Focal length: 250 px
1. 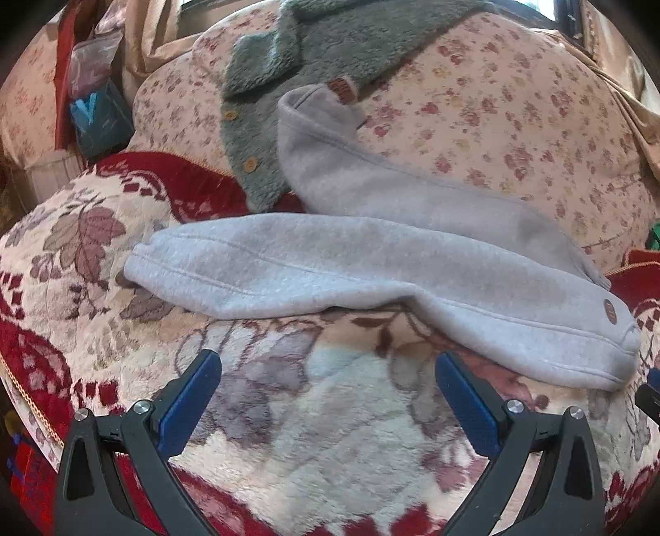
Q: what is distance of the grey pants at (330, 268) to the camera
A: The grey pants at (330, 268) appears at a camera distance of 28 cm.
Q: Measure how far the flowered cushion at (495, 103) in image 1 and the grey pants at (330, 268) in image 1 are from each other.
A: Straight-line distance, the flowered cushion at (495, 103) in image 1 to the grey pants at (330, 268) in image 1: 42 cm.
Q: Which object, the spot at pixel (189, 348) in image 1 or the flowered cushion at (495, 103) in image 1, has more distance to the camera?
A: Of the spot at pixel (189, 348) in image 1 and the flowered cushion at (495, 103) in image 1, the one sitting further away is the flowered cushion at (495, 103) in image 1.
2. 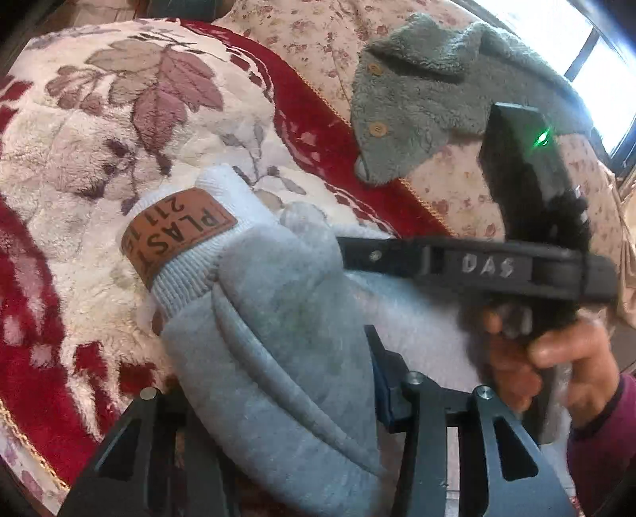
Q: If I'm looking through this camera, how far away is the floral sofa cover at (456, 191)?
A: Seen from the camera, the floral sofa cover at (456, 191) lies at a depth of 36 cm.
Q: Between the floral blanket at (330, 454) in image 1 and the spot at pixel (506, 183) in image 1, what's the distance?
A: The distance from the floral blanket at (330, 454) in image 1 to the spot at pixel (506, 183) in image 1 is 45 cm.
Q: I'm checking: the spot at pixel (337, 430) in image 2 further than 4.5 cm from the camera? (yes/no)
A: yes
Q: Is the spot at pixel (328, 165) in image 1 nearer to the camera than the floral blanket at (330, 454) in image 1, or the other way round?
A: Between the floral blanket at (330, 454) in image 1 and the spot at pixel (328, 165) in image 1, the one more in the foreground is the floral blanket at (330, 454) in image 1.
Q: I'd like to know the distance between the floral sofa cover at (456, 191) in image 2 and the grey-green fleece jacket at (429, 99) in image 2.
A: The actual distance between the floral sofa cover at (456, 191) in image 2 and the grey-green fleece jacket at (429, 99) in image 2 is close to 16 cm.
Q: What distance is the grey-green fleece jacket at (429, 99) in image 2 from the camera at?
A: In camera coordinates, the grey-green fleece jacket at (429, 99) in image 2 has a depth of 29 cm.
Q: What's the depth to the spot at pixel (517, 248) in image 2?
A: The distance from the camera to the spot at pixel (517, 248) in image 2 is 7 cm.
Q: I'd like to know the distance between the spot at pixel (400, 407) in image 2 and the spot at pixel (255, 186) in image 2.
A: The spot at pixel (400, 407) in image 2 and the spot at pixel (255, 186) in image 2 are 23 cm apart.
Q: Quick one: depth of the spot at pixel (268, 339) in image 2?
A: In camera coordinates, the spot at pixel (268, 339) in image 2 has a depth of 7 cm.
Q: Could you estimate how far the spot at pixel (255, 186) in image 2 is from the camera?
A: Looking through the camera, the spot at pixel (255, 186) in image 2 is about 23 cm away.
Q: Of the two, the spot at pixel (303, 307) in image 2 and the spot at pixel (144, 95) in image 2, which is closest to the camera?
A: Between the spot at pixel (144, 95) in image 2 and the spot at pixel (303, 307) in image 2, the nearer to the camera turns out to be the spot at pixel (303, 307) in image 2.
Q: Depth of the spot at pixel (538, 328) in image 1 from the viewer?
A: The spot at pixel (538, 328) in image 1 lies at roughly 19 cm from the camera.
